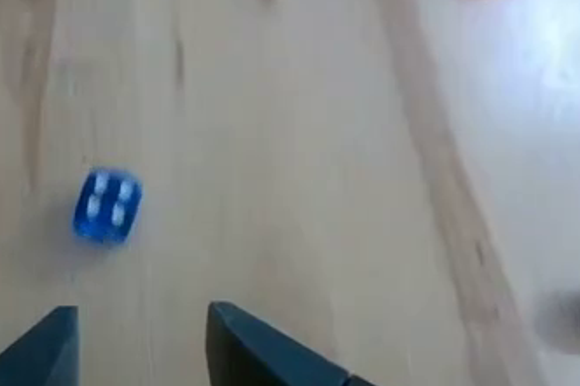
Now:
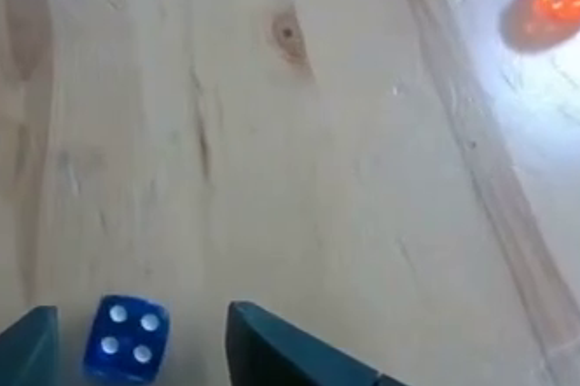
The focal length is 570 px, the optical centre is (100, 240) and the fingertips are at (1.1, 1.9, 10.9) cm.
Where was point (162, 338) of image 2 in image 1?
[134, 206]
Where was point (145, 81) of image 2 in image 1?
[134, 4]
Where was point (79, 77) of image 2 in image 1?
out of view
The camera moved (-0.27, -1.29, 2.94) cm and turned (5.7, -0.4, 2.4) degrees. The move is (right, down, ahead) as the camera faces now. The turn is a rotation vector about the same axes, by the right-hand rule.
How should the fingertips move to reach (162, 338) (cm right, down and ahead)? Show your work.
Same point in image 1: (134, 206)
Lens distortion: small
Without the rotation = (134, 206) rotated by (-5.7, 0.4, -2.4) degrees = (138, 261)
Parallax in y = 261 − 338 = -77 px
Pixels from centre = 261 − 240 = 21 px
Depth = (focal length × move down − pixels from centre × move ahead) / parallax = (570 × (-1.29) − 21 × 2.94) / (-77) = (-735.3 − 61.74) / (-77) = -797.04 / (-77) = 10.4 cm
Right of the camera = (x − centre x) × depth / focal length = (162 − 100) × 10.4 / 570 = 1.1 cm
Down from the camera = (y − centre y) × depth / focal length = (338 − 240) × 10.4 / 570 = 1.8 cm
From the fingertips = (right, down, depth) − fingertips = (1.1, 1.8, 10.4) − (1.1, 1.9, 10.9) = (0.0, -0.1, -0.5) cm
Between the fingers? yes
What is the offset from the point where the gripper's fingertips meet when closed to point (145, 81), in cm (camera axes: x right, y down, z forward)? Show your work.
Same point in image 1: (134, 4)
Lens distortion: small
Without the rotation = (134, 4) rotated by (-5.7, 0.4, -2.4) degrees = (128, 67)
Parallax in x = 128 − 145 = -17 px
Pixels from centre = 128 − 100 = 28 px
Depth = (focal length × move right − pixels from centre × move ahead) / parallax = (570 × (-0.27) − 28 × 2.94) / (-17) = (-153.9 − 82.32) / (-17) = -236.22 / (-17) = 13.9 cm
Right of the camera = (x − centre x) × depth / focal length = (145 − 100) × 13.9 / 570 = 1.1 cm
Down from the camera = (y − centre y) × depth / focal length = (81 − 240) × 13.9 / 570 = -3.9 cm
From the fingertips = (right, down, depth) − fingertips = (1.1, -3.9, 13.9) − (1.1, 1.9, 10.9) = (0.0, -5.8, 3.0) cm
Between the fingers? no
